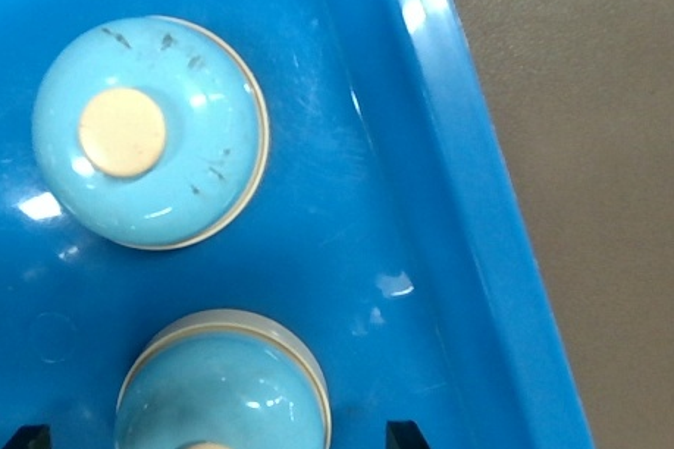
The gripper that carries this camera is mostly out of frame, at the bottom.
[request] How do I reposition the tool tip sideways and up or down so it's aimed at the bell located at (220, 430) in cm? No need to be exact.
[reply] 0 centimetres to the right, 1 centimetre up.
